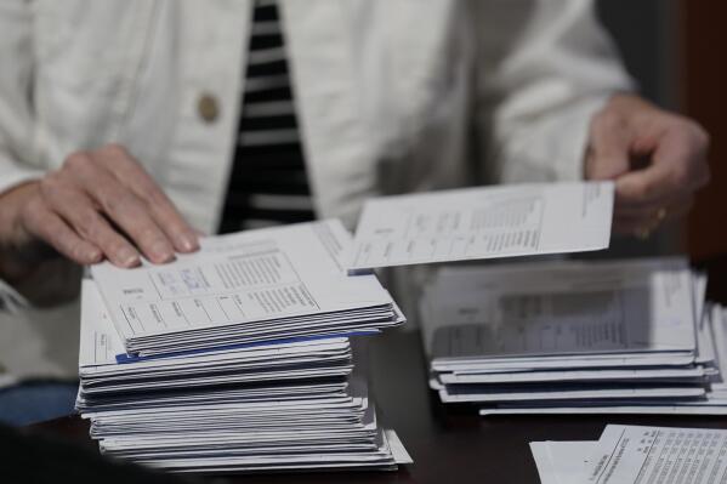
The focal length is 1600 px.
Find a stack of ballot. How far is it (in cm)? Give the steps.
Pixel: (237, 357)
Edge pixels: (79, 364), (402, 320)
Span in the image = sqrt((402 - 79)^2 + (364 - 320)^2) = 326 px
Real span: about 22.0 cm
Depth = focal length * real span / span in the image = 1600 * 22.0 / 326 = 108.0 cm
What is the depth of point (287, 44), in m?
1.591
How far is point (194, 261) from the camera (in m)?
1.214
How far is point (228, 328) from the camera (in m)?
1.075
